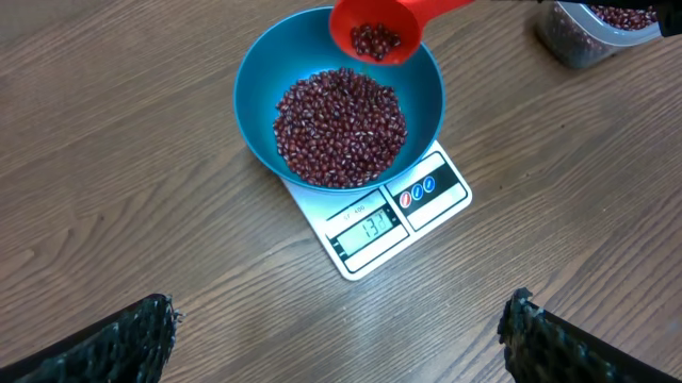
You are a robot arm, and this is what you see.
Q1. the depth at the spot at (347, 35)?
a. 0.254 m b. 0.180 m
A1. a

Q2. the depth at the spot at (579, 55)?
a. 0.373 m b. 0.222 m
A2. a

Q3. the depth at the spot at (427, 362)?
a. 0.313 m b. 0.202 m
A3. a

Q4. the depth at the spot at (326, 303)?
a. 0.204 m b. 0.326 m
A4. b

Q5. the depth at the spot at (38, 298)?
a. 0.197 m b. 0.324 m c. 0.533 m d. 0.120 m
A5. b

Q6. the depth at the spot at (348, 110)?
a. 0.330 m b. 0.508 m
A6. a

